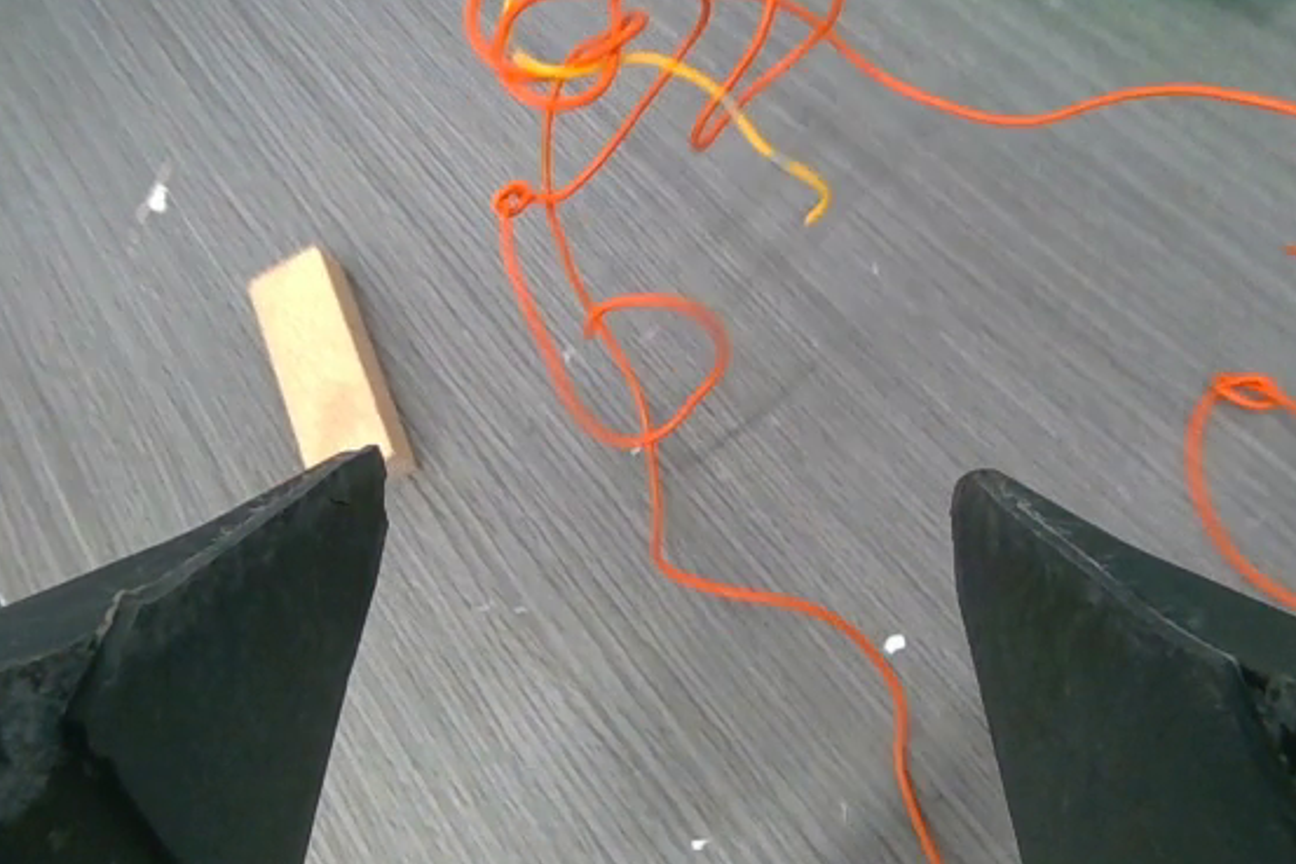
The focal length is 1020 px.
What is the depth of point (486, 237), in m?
0.301
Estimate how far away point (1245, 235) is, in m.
0.247
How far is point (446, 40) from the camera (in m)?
0.336
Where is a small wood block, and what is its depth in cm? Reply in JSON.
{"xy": [343, 413], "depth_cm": 27.3}
